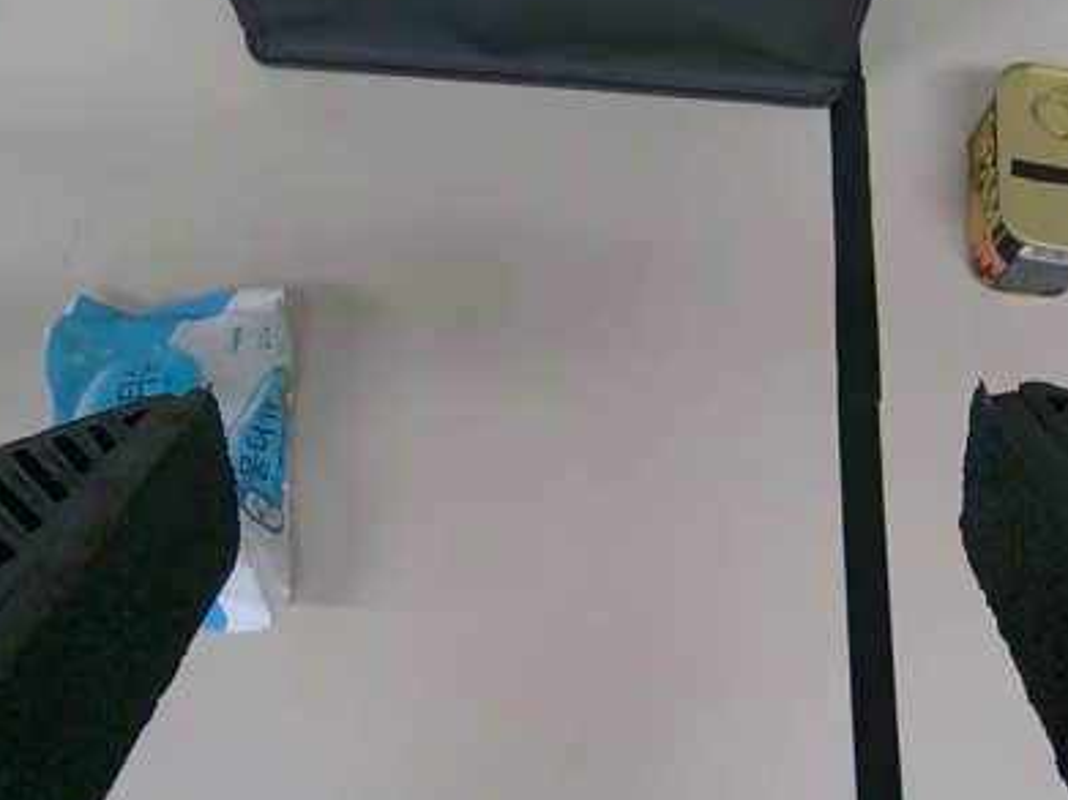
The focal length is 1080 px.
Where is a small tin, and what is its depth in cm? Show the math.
Pixel: (1042, 192)
Edges: (1044, 66), (1044, 293)
Apparent size = 293 - 66 = 227 px
True size: about 10.8 cm
Distance from the camera = focal length * true size / apparent size = 1080 * 10.8 / 227 = 51.4 cm
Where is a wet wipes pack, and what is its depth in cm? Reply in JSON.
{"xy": [222, 342], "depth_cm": 41.5}
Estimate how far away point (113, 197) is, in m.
0.490
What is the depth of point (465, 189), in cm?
50.7
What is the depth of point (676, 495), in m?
0.451
